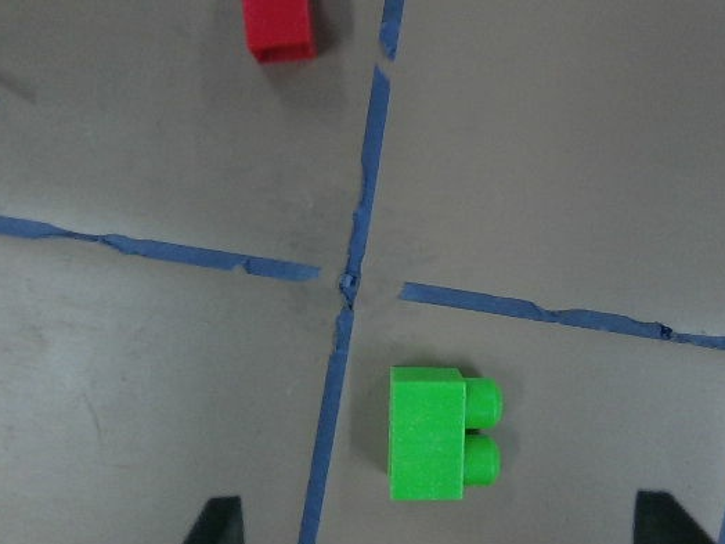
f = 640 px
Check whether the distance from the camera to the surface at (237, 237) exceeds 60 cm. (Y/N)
N
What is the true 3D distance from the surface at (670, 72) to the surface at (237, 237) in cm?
24.6 cm
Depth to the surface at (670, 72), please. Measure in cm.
33.4 cm
